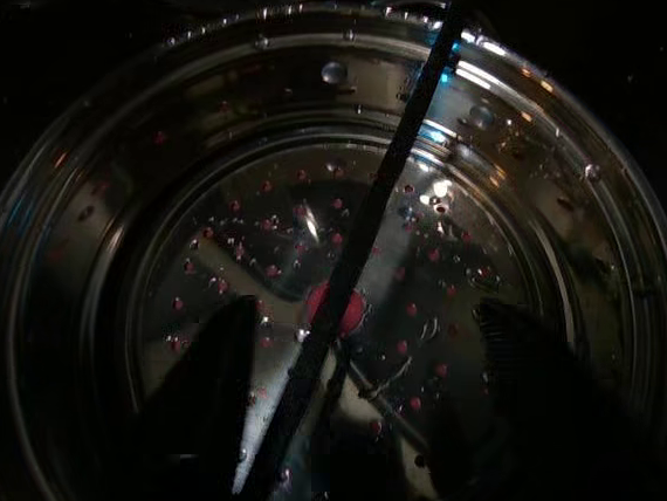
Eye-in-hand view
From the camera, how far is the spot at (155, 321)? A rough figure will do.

The spot at (155, 321) sits about 19 cm away.

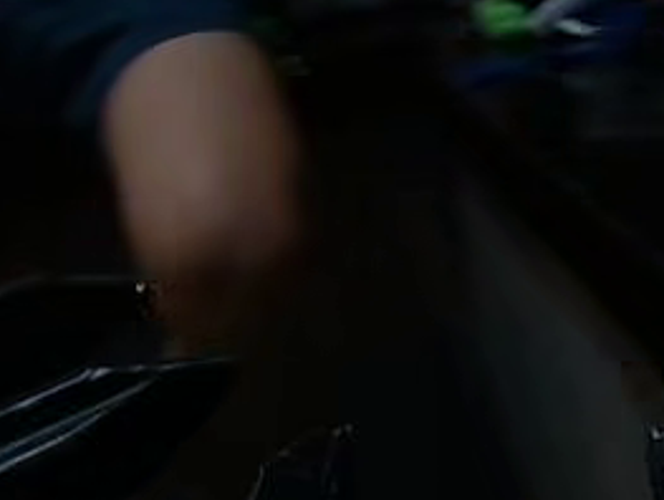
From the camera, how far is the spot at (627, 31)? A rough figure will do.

The spot at (627, 31) sits about 60 cm away.

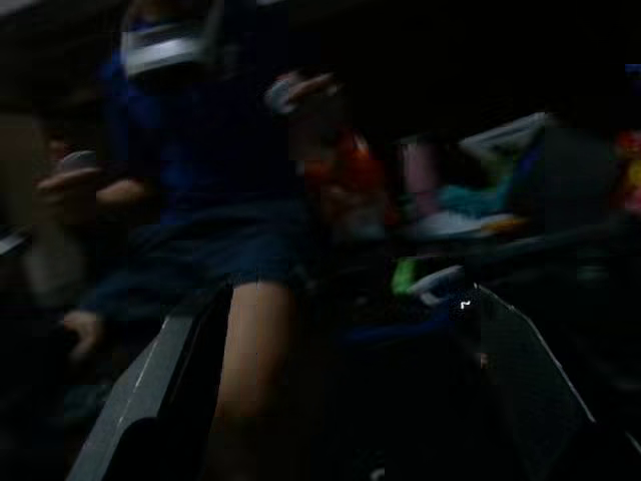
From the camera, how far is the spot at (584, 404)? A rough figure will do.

The spot at (584, 404) sits about 7 cm away.

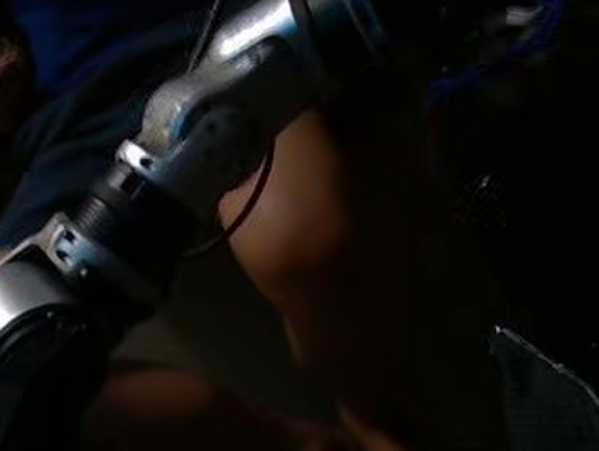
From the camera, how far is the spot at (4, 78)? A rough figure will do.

The spot at (4, 78) sits about 83 cm away.

